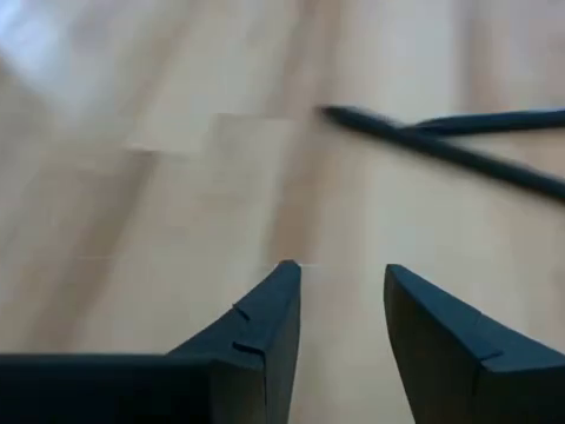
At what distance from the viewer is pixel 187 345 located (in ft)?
0.207

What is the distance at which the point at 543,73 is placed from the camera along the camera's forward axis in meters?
0.220

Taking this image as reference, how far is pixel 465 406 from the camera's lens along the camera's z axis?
0.060 m

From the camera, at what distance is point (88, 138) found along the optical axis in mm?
221

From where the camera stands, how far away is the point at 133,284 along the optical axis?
17.4 cm

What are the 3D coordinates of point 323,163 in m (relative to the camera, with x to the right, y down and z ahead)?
(0.022, -0.026, 0.200)

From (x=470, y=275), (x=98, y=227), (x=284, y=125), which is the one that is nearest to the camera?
(x=470, y=275)

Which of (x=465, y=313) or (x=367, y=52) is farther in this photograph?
(x=367, y=52)

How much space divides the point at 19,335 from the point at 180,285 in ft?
0.228

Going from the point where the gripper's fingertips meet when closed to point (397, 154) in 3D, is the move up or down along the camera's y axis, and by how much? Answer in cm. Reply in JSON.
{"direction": "up", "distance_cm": 5.0}

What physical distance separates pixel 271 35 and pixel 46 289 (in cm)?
19.7

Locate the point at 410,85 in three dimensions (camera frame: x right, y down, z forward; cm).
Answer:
(7.6, -7.5, 22.3)

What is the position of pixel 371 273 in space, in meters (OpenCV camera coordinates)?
(0.040, 0.027, 0.167)

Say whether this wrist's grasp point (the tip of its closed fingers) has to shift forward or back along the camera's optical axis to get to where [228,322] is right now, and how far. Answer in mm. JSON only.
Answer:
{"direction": "back", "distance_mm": 38}

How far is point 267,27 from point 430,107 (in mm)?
124

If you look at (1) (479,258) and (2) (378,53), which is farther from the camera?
(2) (378,53)

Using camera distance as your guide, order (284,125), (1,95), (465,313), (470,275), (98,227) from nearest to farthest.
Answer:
(465,313)
(470,275)
(98,227)
(284,125)
(1,95)

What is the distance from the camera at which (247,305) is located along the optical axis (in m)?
0.077

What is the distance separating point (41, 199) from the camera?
20.2 centimetres

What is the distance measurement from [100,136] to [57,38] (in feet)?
0.342

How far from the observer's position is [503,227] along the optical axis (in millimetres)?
172

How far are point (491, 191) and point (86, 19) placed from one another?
0.290 m

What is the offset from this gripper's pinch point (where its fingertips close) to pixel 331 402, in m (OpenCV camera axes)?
(0.002, 0.052, 0.035)

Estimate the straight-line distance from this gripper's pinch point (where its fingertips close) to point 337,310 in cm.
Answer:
5.7

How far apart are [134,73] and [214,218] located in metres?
0.123

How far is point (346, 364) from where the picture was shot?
149mm

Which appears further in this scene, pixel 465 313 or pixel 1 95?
pixel 1 95
